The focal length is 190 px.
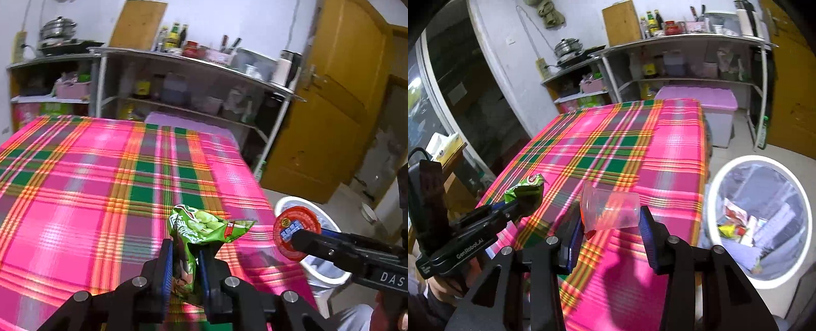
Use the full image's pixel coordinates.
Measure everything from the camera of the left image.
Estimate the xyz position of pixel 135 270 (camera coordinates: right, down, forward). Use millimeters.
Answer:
(-68, 105, 164)

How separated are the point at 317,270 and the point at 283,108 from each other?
0.87 meters

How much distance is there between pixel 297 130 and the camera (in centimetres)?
118.9

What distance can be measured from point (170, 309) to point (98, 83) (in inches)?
41.53

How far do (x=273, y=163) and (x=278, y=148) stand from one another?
120 mm

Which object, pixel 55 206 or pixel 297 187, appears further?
pixel 297 187

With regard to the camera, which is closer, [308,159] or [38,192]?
[38,192]

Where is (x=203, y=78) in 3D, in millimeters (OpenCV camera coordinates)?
(9, -635, 1293)

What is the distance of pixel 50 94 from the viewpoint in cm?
85.5

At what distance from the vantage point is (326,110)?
3.650 feet

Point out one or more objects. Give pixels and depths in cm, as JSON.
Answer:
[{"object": "crumpled green snack wrapper", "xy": [205, 227], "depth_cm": 11.0}, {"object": "white trash bin", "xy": [324, 269], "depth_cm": 35.8}, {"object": "yellow door", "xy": [330, 100], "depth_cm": 107.8}, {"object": "pink plaid tablecloth", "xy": [64, 194], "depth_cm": 21.5}]

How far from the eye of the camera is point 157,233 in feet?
0.70

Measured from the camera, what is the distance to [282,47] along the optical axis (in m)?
1.20

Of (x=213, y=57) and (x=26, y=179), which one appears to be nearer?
(x=26, y=179)

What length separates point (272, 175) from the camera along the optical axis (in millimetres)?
1355

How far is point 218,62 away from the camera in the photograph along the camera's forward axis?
116.2 centimetres

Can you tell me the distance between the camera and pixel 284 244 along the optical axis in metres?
0.15

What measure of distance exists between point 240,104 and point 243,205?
108.8 centimetres
